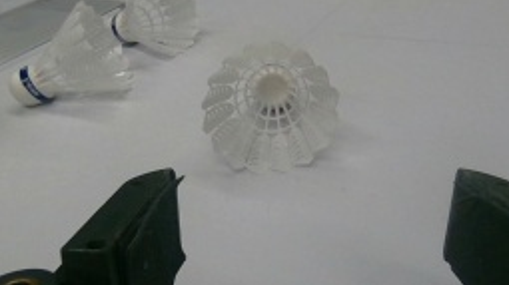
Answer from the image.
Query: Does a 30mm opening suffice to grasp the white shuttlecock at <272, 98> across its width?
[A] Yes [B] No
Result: B
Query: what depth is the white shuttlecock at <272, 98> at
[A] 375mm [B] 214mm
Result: B
